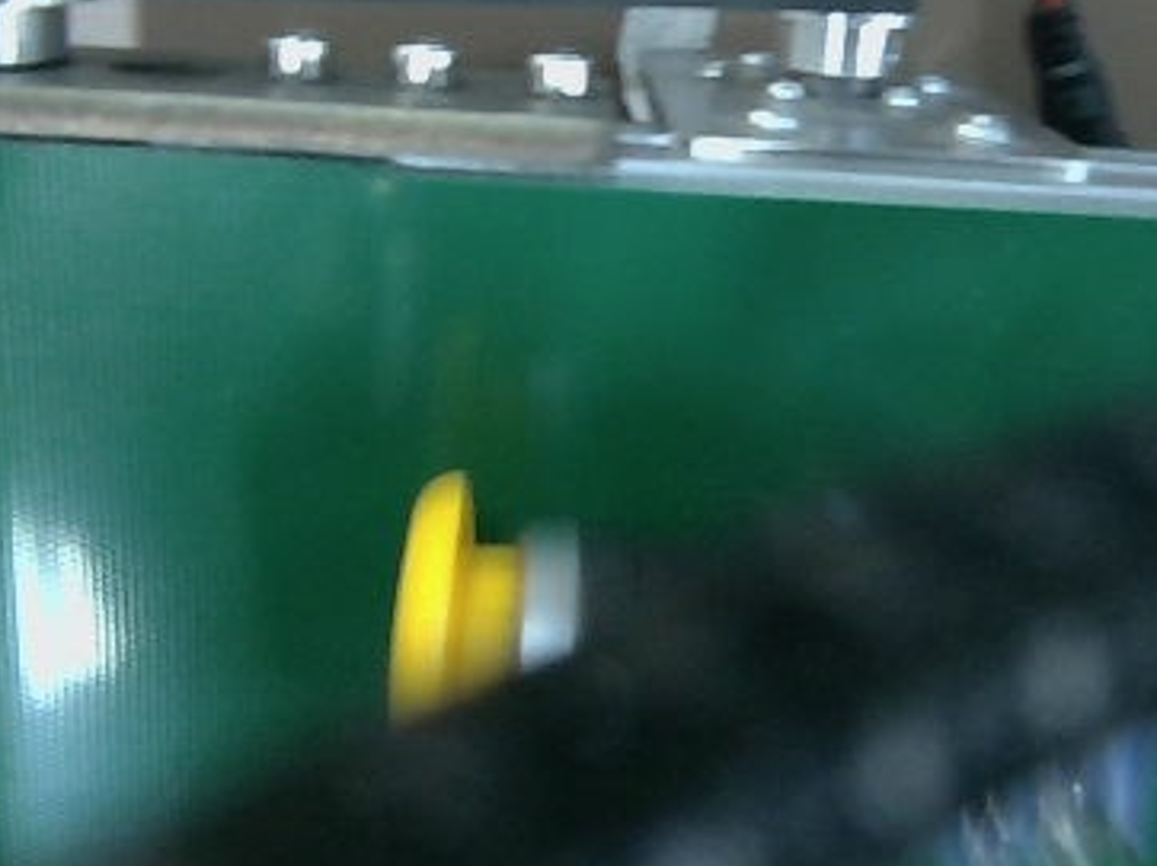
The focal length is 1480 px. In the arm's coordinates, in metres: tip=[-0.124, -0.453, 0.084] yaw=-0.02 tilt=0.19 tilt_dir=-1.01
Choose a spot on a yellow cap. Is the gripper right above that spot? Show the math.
Yellow cap: pixel (455, 595)
Where the gripper would land: (801, 796)
Offset right in the picture ~ -0.036 m
Offset up in the picture ~ 0.021 m
Picture right, in the arm's axes = (cos(yaw), sin(yaw)) = (cos(-0.02), sin(-0.02)) = (1.000, -0.020)
Picture up, in the arm's axes = (-sin(yaw), cos(yaw)) = (0.020, 1.000)
Move = offset right * picture right + offset up * picture up = -0.036 * (1.000, -0.020) + 0.021 * (0.020, 1.000) = (-0.036, 0.022) m
New position = tip + move = (-0.124, -0.453) + (-0.036, 0.022) = (-0.160, -0.431) m
Distance to move = sqrt((-0.036)**2 + 0.022**2) = 0.042 m
Lined up (within 0.02 m)? 0.042 >= 0.02, so no
